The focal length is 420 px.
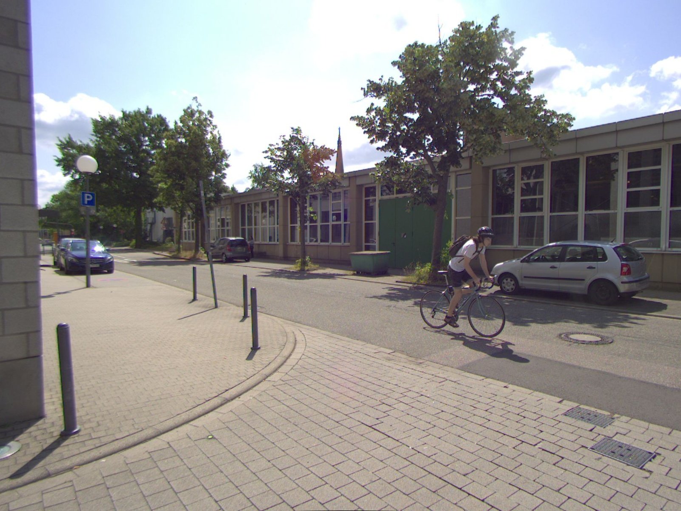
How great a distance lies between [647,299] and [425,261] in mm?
6432

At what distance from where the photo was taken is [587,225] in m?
15.7

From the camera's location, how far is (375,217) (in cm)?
2198

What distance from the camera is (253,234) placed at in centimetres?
3312

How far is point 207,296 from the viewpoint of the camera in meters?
11.0

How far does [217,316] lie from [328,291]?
426 centimetres

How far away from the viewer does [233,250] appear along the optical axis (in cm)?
2726

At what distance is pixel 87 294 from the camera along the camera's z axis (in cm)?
1083

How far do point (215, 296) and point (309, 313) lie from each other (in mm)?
3626

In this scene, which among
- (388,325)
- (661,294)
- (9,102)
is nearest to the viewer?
(9,102)

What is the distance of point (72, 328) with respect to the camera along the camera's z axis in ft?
22.2

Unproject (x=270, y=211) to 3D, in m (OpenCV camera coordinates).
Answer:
(-5.31, -3.16, 31.72)

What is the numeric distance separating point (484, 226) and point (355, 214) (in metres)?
7.72

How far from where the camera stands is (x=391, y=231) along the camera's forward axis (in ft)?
69.3

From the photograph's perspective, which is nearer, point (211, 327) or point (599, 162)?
point (211, 327)

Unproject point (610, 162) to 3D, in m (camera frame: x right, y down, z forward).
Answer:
(9.34, -3.10, 14.32)

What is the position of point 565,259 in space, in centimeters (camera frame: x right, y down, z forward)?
(571, 9, 1051)

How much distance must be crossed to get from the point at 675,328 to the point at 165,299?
34.1 ft

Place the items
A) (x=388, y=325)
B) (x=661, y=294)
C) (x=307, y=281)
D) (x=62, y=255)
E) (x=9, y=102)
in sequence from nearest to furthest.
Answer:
(x=9, y=102), (x=388, y=325), (x=661, y=294), (x=307, y=281), (x=62, y=255)

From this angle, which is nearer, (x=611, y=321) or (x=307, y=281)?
(x=611, y=321)

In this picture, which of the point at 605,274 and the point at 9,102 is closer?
the point at 9,102

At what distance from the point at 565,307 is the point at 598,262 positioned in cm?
153

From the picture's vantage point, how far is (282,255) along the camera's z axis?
2880 cm
